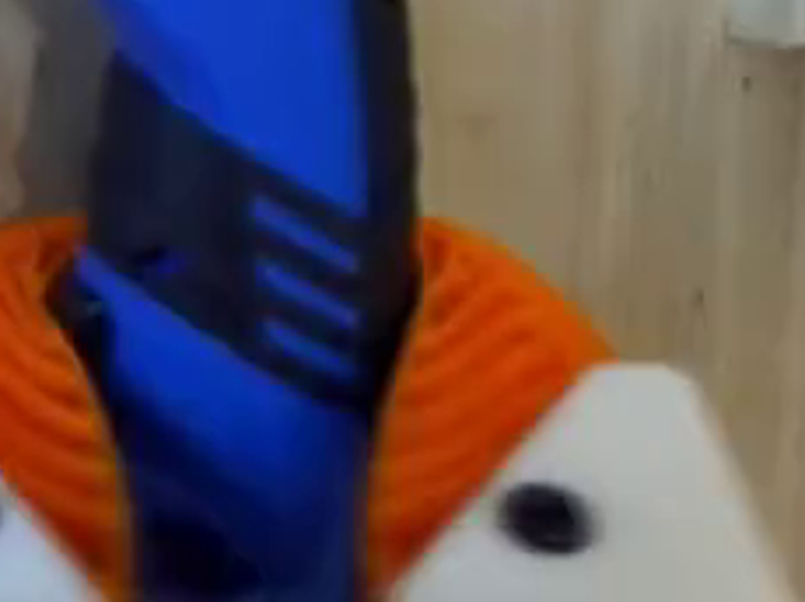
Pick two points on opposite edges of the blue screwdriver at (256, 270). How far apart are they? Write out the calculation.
Real size ≈ 4.7 cm
Endpoints: (70, 274), (413, 267)
Size in pixels = √((413 - 70)² + (274 - 267)²) = 343 px
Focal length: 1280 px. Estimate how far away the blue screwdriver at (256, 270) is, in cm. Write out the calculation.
Distance from the camera = focal length · real size / size in pixels = 1280 · 4.7 / 343 = 17.5 cm
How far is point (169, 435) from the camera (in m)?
0.177
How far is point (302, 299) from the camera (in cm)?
17.2
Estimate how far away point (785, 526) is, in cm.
37.6
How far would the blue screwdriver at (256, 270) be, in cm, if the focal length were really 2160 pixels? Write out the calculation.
Distance from the camera = focal length · real size / size in pixels = 2160 · 4.7 / 343 = 29.6 cm
